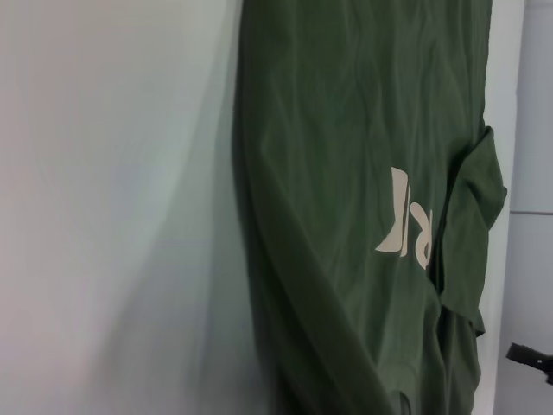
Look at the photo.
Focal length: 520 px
Report the depth value at pixel x=15, y=94. ~11.7 cm
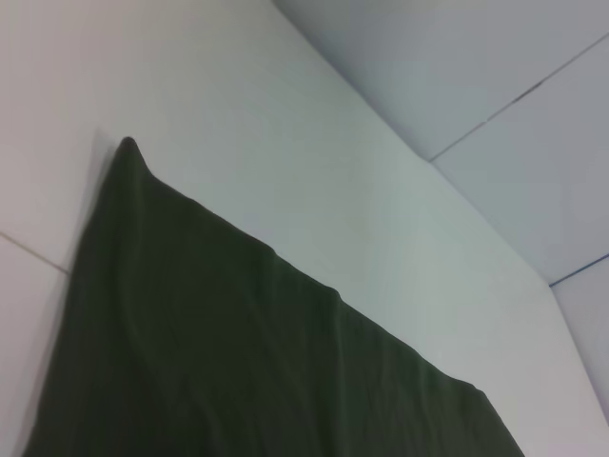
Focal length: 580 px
Report the depth value at pixel x=51, y=114. ~33.6 cm
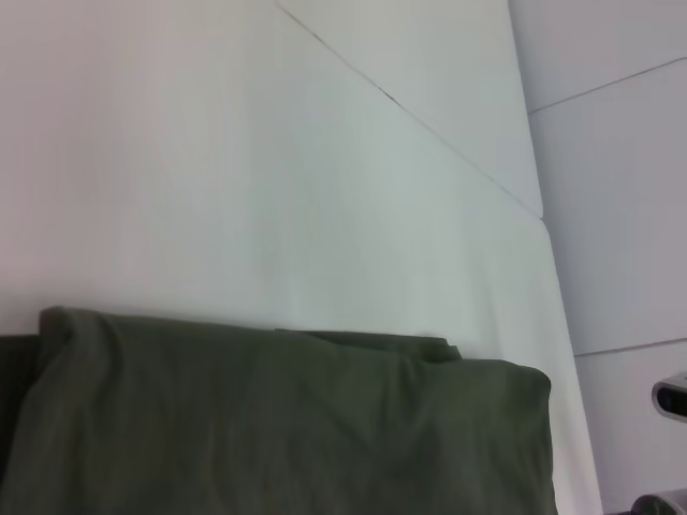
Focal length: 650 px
Report the depth value at pixel x=42, y=327. ~22.7 cm
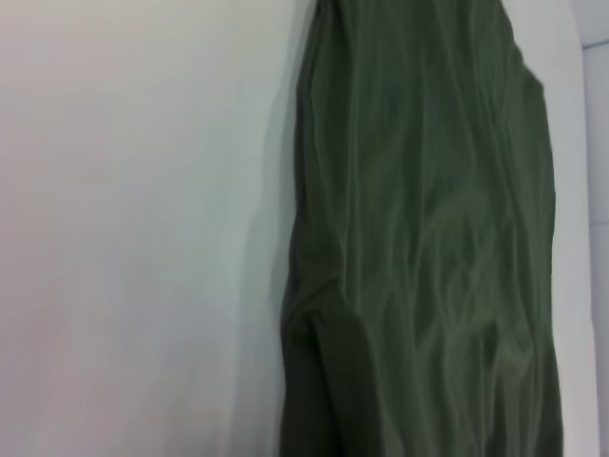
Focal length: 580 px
Report the depth value at pixel x=70, y=392. ~13.6 cm
